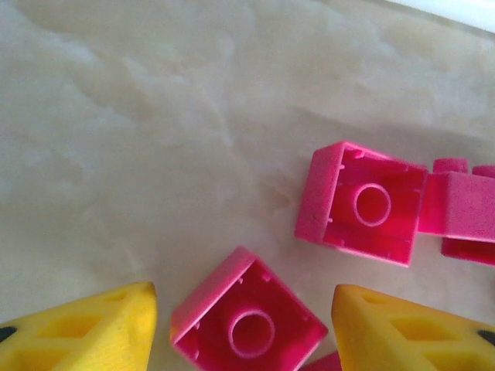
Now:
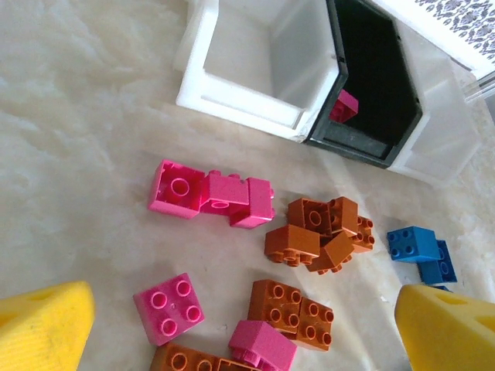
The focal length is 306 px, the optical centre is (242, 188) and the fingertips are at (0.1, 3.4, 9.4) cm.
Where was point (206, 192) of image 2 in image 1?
[436, 218]
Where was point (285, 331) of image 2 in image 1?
out of view
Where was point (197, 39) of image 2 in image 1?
out of view
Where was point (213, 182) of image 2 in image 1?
[456, 195]
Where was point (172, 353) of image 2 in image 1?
out of view
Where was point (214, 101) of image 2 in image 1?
out of view
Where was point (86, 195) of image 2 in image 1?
[183, 199]
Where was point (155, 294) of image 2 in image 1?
out of view
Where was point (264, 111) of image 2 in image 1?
out of view
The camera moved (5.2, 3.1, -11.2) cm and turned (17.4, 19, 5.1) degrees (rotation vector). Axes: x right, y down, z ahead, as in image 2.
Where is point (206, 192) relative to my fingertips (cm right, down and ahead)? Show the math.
Match in image 1: (436, 218)
Lens distortion: small
Corrected for the turn = (436, 218) rotated by (-17.4, -19, -5.1) degrees = (328, 295)
Shift in x = 328 - 206 = 122 px
Pixels from centre = 328 - 242 = 86 px
Depth = (focal length * move right - pixels from centre * move ahead) / shift = (306 * 5.2 - 86 * (-11.2)) / 122 = (1591.2 - (-963.2)) / 122 = 2554.4 / 122 = 20.9 cm
Right of the camera = (x - centre x) * depth / focal length = (206 - 242) * 20.9 / 306 = -2.5 cm
Down from the camera = (y - centre y) * depth / focal length = (192 - 188) * 20.9 / 306 = 0.3 cm
From the fingertips = (right, down, depth) - fingertips = (-2.5, 0.3, 20.9) - (0.1, 3.4, 9.4) = (-2.6, -3.1, 11.5) cm
Between the fingers? no
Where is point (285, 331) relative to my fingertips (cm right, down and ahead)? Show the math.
Match in image 1: out of view, so can't triangulate
Depth by eye ~ 21.3 cm
Right of the camera ~ 3.1 cm
Down from the camera ~ 10.1 cm
From the fingertips = (right, down, depth) - fingertips = (3.1, 10.1, 21.3) - (0.1, 3.4, 9.4) = (3.0, 6.7, 11.9) cm
Between the fingers? no
